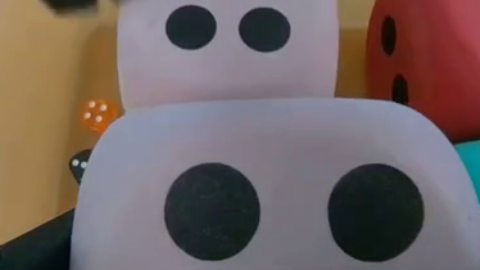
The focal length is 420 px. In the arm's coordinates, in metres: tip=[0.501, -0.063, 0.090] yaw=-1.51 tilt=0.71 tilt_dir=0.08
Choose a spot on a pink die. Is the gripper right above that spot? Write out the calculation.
Pink die: pixel (276, 243)
Where the gripper would land: (272, 204)
Error right in the image ≈ -0.002 m
Error up in the image ≈ -0.013 m
Image right, in the arm's axes = (cos(yaw), sin(yaw)) = (cos(-1.51), sin(-1.51)) = (0.061, -0.998)
Image up, in the arm's axes = (-sin(yaw), cos(yaw)) = (0.998, 0.061)
Move = error right * image right + error up * image up = -0.002 * (0.061, -0.998) + (-0.013) * (0.998, 0.061) = (-0.013, 0.001) m
Goal = tip + move = (0.501, -0.063) + (-0.013, 0.001) = (0.488, -0.062) m
Distance to move = sqrt((-0.013)^2 + 0.001^2) = 0.013 m
Lined up (within 0.02 m)? 0.013 < 0.02, so yes
